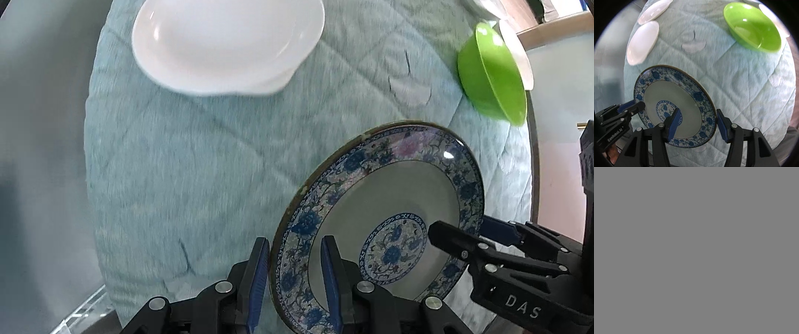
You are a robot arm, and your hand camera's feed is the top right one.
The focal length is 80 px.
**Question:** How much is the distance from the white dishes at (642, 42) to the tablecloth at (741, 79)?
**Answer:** approx. 26.8 cm

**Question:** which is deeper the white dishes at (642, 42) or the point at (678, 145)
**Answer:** the white dishes at (642, 42)

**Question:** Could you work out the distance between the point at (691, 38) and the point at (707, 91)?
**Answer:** approx. 10.8 cm

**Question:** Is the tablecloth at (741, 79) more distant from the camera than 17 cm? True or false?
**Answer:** false

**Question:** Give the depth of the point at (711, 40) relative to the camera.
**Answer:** approx. 12.6 cm

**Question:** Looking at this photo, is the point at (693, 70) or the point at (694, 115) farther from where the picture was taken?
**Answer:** the point at (693, 70)

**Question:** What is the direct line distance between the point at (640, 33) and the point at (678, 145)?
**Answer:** approx. 34.0 cm

